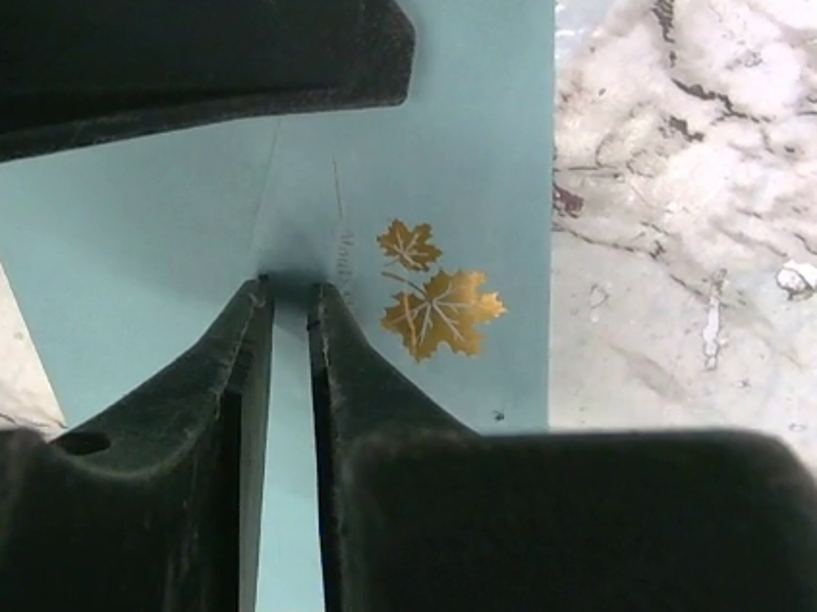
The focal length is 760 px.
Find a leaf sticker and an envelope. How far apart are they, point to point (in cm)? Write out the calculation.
Leaf sticker: at (406, 246), depth ≈ 14.3 cm
Envelope: at (416, 205), depth ≈ 13.8 cm
Gap across the image ≈ 0.8 cm
Depth gap = 14.3 − 13.8 = 0.5 cm
Straight-line distance = √(gap across the image² + depth gap²) = √(0.8² + 0.5²) = 0.9 cm
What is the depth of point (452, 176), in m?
0.134
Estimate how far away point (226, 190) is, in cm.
14.2
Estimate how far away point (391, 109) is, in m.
0.129
